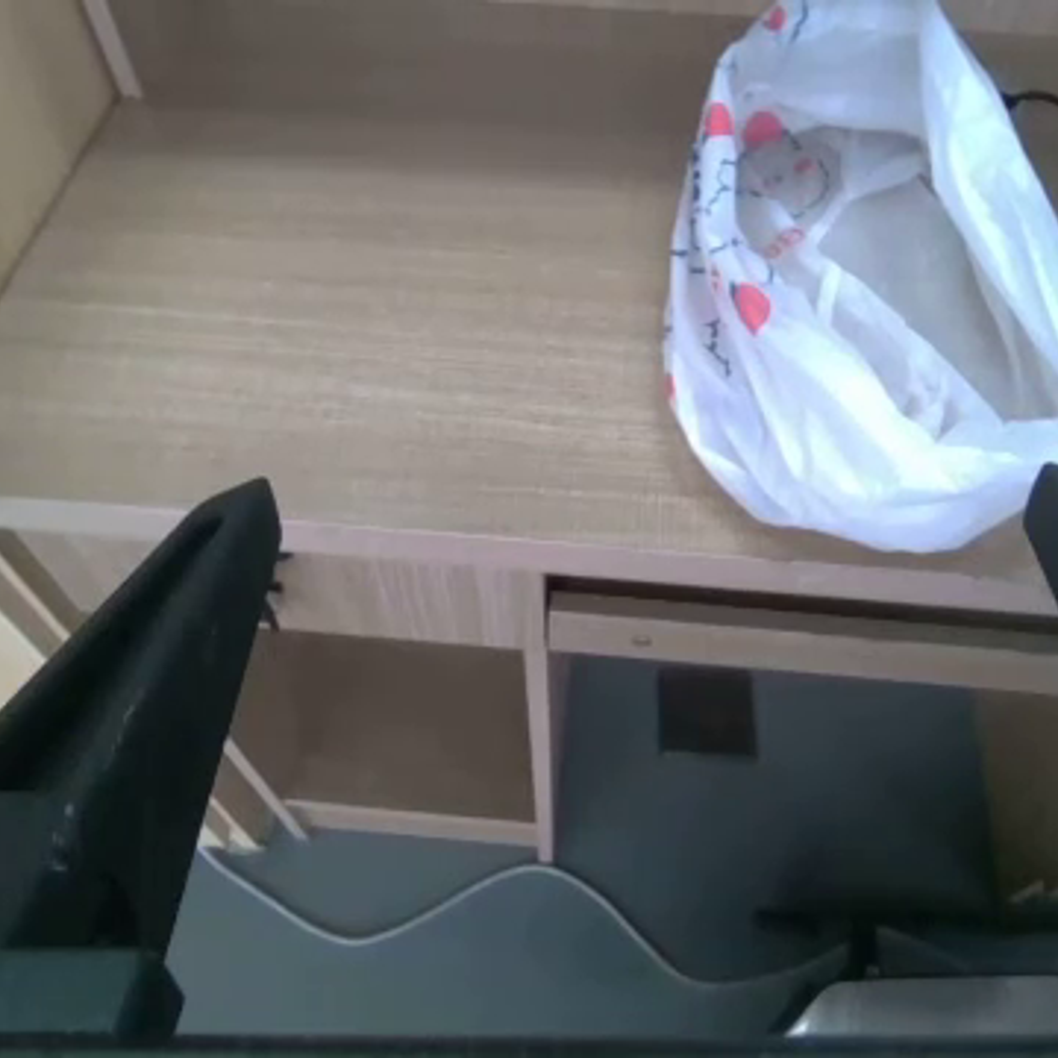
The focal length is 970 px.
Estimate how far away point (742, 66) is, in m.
0.544
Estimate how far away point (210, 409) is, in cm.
48.8
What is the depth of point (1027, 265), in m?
0.462
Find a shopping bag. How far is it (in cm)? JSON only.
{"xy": [853, 295], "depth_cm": 52.9}
